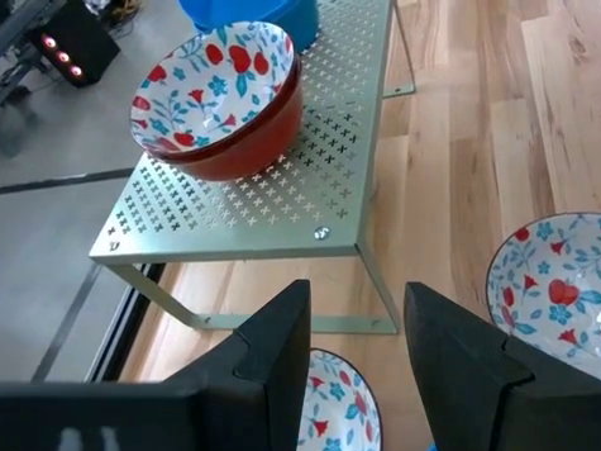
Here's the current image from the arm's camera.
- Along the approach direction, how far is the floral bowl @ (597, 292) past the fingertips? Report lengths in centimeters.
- 15.5 cm
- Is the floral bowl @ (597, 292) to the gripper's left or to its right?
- right
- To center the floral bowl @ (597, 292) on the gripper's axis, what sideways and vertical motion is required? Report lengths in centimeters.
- right 17.8 cm; down 8.0 cm
